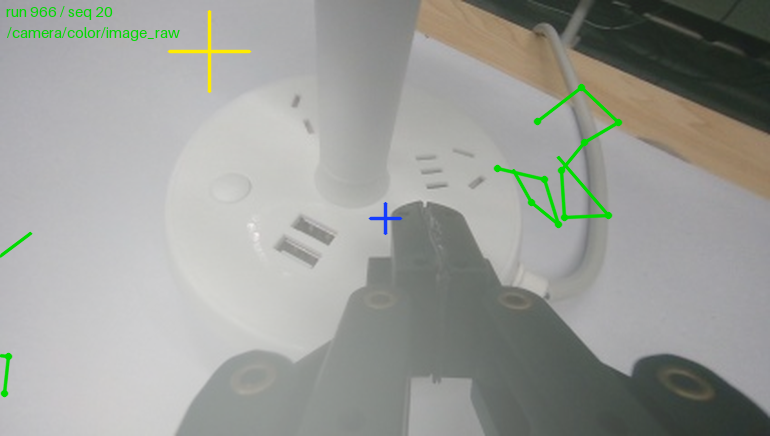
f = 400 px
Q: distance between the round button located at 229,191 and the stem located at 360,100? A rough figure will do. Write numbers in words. Five centimetres
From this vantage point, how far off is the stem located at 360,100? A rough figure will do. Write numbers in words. Nine centimetres
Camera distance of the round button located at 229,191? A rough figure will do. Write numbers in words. Twelve centimetres
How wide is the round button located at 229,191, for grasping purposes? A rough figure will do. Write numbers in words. One centimetre
